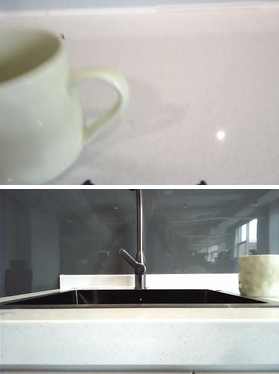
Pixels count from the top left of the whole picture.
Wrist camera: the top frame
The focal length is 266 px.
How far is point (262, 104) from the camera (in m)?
0.26
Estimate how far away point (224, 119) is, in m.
0.24
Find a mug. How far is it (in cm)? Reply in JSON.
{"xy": [26, 112], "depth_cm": 14.9}
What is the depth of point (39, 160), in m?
0.17
